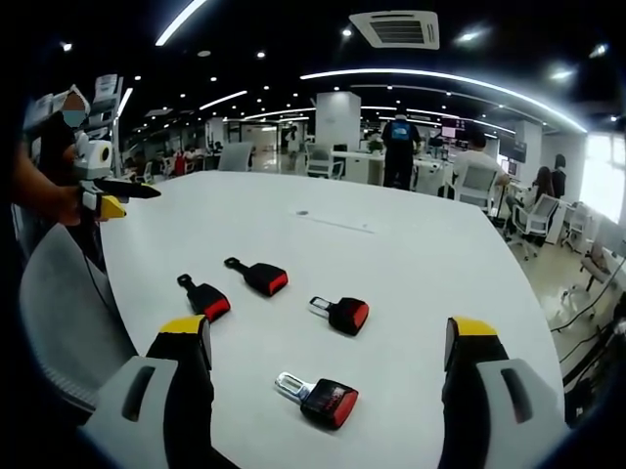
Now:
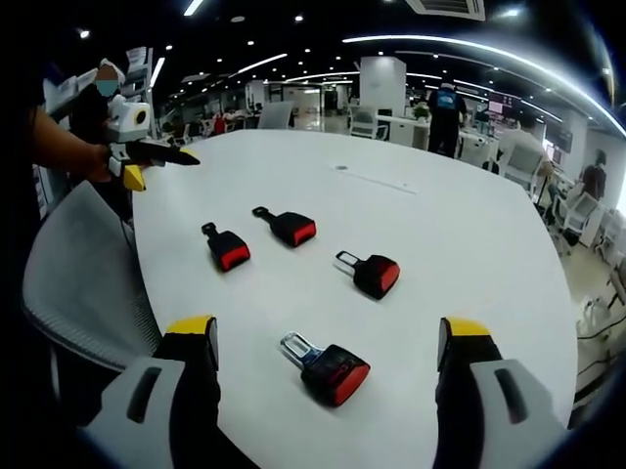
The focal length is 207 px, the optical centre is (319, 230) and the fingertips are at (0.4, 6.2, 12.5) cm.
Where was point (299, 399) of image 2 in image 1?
[301, 428]
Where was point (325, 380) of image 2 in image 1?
[322, 409]
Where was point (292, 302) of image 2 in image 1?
[278, 347]
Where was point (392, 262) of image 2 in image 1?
[361, 302]
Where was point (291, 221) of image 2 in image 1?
[264, 272]
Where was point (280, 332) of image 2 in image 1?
[272, 375]
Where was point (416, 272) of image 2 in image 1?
[383, 308]
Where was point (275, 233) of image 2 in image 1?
[249, 283]
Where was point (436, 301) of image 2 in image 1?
[407, 331]
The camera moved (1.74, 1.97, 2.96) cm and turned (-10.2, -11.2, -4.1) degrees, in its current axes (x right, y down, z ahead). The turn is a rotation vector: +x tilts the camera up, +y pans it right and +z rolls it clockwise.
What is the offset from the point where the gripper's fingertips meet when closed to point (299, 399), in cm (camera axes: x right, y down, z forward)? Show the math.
Match in image 1: (301, 428)
Lens distortion: too large to triangulate
Depth by eye ~ 14.3 cm
Right of the camera ~ -1.8 cm
Down from the camera ~ 15.6 cm
Offset = (right, down, depth) - fingertips = (-1.8, 15.6, 14.3) - (0.4, 6.2, 12.5) = (-2.2, 9.4, 1.8) cm
Would the fingertips close on that exact spot? no
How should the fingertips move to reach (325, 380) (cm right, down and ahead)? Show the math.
Match in image 1: (322, 409)
Lens distortion: too large to triangulate
Depth by eye ~ 13.7 cm
Right of the camera ~ 0.5 cm
Down from the camera ~ 12.4 cm
Offset = (right, down, depth) - fingertips = (0.5, 12.4, 13.7) - (0.4, 6.2, 12.5) = (0.1, 6.2, 1.2) cm
Would the fingertips close on that exact spot? no
